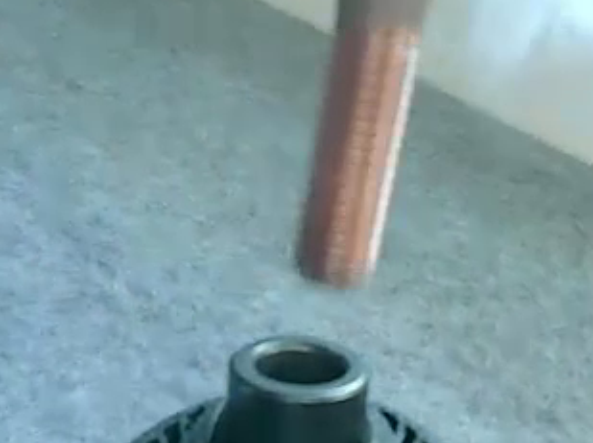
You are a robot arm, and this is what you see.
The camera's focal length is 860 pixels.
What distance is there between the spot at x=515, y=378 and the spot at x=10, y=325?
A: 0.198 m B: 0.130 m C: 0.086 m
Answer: A
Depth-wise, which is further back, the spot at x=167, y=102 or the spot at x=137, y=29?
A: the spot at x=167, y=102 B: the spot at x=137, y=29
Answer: B
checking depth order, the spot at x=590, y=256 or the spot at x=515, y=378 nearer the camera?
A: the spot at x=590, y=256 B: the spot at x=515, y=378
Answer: B
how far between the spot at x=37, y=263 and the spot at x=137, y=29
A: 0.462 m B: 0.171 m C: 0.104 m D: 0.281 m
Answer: D
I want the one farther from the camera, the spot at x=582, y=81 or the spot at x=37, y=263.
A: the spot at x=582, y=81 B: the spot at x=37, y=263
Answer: A
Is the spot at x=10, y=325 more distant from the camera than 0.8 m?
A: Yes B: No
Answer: B
